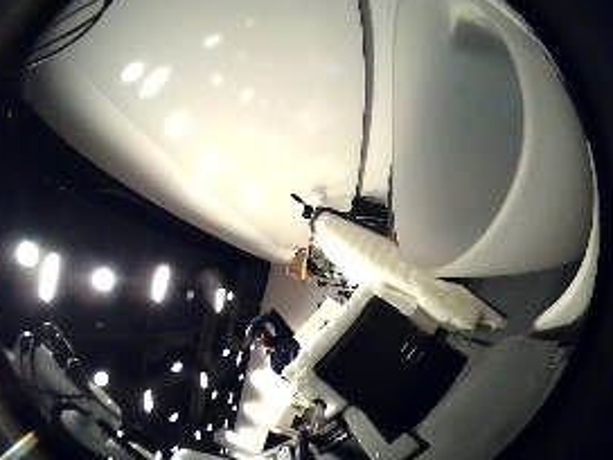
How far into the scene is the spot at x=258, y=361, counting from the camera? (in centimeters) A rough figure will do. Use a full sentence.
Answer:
Looking through the camera, the spot at x=258, y=361 is about 526cm away.
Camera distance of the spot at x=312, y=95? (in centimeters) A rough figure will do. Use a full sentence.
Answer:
Along the camera's viewing axis, the spot at x=312, y=95 is 53cm out.
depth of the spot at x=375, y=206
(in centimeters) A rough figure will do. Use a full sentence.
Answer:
Looking through the camera, the spot at x=375, y=206 is about 112cm away.
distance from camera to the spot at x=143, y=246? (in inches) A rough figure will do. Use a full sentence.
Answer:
The estimated depth of the spot at x=143, y=246 from the camera is 102in.
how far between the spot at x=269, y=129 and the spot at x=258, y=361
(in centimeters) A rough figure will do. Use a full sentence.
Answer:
The vector from the spot at x=269, y=129 to the spot at x=258, y=361 has a length of 717cm.
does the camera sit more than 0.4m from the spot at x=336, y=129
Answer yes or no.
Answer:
Yes
